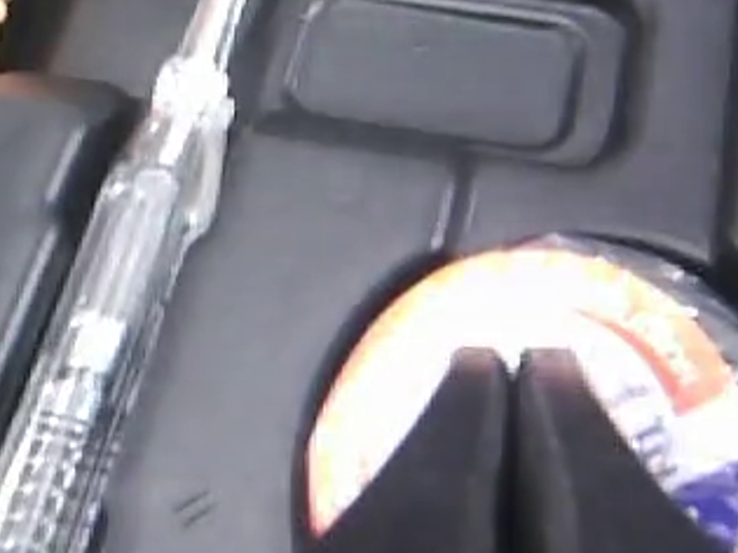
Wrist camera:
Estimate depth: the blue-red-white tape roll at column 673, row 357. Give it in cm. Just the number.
12.0
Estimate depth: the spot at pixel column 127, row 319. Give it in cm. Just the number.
14.7
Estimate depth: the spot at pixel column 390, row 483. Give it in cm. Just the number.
9.0
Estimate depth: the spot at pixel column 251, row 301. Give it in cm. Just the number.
14.7
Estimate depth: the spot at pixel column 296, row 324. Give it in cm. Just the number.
14.5
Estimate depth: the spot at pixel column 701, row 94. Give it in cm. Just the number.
15.4
